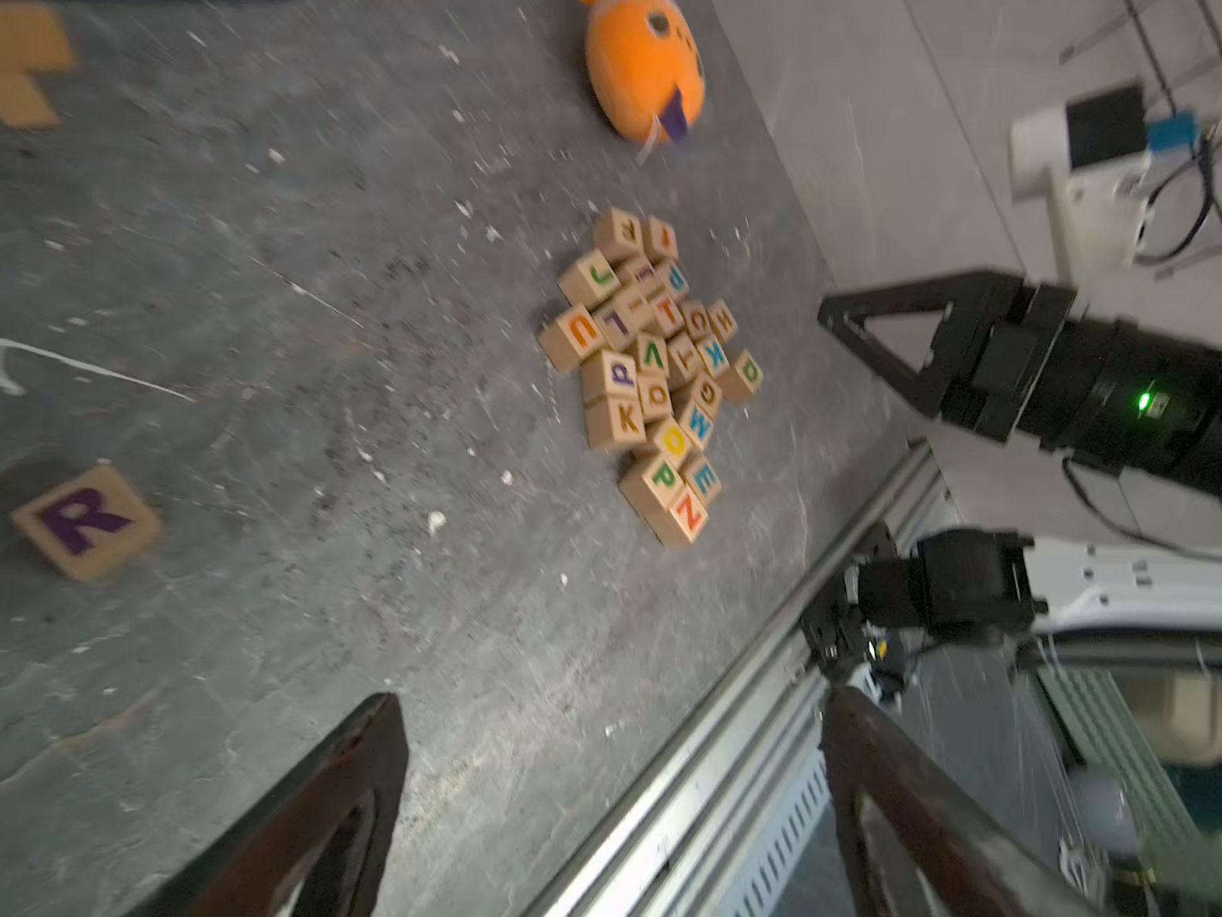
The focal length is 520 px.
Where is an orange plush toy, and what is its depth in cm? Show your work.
Pixel: (642, 52)
Endpoints: (588, 69), (695, 47)
Span in the image = sqrt((695 - 588)^2 + (69 - 47)^2) = 109 px
True span: about 9.2 cm
Distance from the camera = focal length * true span / span in the image = 520 * 9.2 / 109 = 43.9 cm
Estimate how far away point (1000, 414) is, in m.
0.230
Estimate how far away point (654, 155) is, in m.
0.529
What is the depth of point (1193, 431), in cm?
21.0
